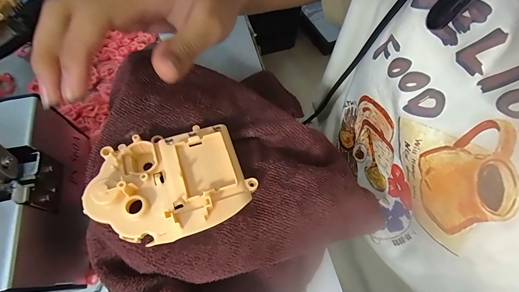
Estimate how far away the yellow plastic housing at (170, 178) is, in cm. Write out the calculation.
Endpoints: (83, 212), (237, 156)
Physical size ~ 10.3 cm
Size in pixels = sqrt((237 - 83)**2 + (212 - 156)**2) = 164 px
Focal length ~ 270 px
Distance = focal length * physical size / size in pixels = 270 * 10.3 / 164 = 17.0 cm
